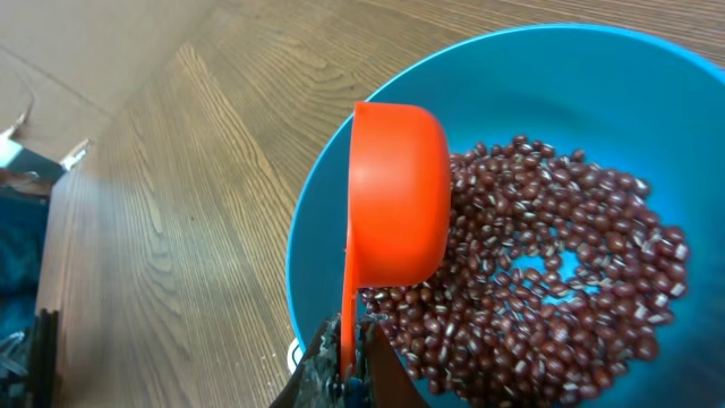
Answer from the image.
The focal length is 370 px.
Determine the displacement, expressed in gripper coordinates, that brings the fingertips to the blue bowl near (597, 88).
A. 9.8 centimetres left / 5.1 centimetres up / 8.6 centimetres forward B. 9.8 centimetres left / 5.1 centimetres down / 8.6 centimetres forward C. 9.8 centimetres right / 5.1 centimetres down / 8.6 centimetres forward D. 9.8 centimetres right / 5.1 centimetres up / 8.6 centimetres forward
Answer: D
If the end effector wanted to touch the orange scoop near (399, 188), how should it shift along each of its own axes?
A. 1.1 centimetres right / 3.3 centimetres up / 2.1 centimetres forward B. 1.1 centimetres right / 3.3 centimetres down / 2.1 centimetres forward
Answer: A
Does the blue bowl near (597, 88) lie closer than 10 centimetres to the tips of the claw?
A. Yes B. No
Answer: B
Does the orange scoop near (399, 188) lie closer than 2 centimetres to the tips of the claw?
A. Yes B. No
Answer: B
